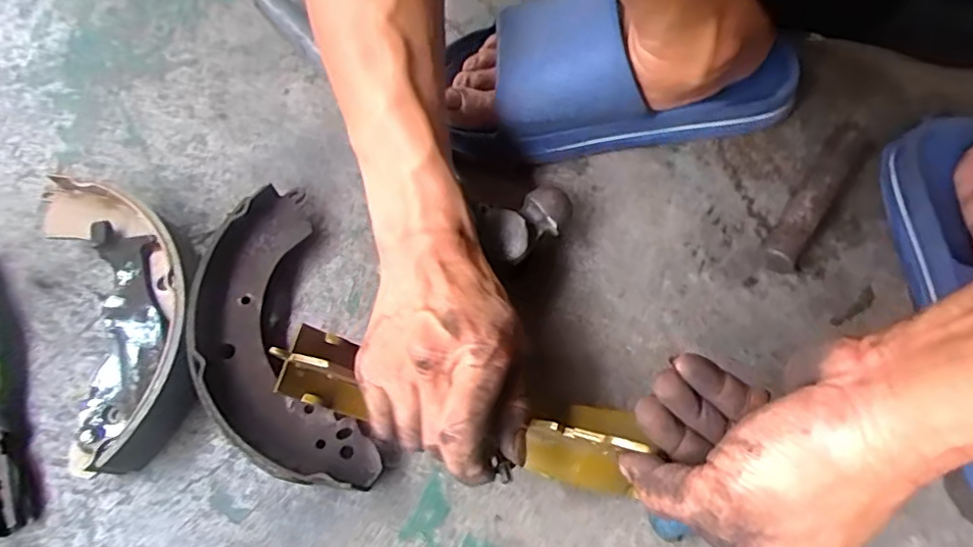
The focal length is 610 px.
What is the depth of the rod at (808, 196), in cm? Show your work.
Edge pixels: (854, 121), (770, 270)
Actual size across the line of sight ≈ 12.4 cm
Size in pixels = √((854 - 770)² + (270 - 121)²) = 171 px
Distance from the camera = focal length × actual size / size in pixels = 610 × 12.4 / 171 = 44.2 cm
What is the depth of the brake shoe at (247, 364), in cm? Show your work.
Edge pixels: (266, 185), (355, 489)
Actual size across the line of sight ≈ 20.5 cm
Size in pixels = √((355 - 266)² + (489 - 185)²) = 317 px
Distance from the camera = focal length × actual size / size in pixels = 610 × 20.5 / 317 = 39.4 cm
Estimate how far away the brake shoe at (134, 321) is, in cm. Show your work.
Edge pixels: (100, 183), (132, 472)
Actual size across the line of sight ≈ 19.4 cm
Size in pixels = √((132 - 100)² + (472 - 183)²) = 291 px
Distance from the camera = focal length × actual size / size in pixels = 610 × 19.4 / 291 = 40.7 cm
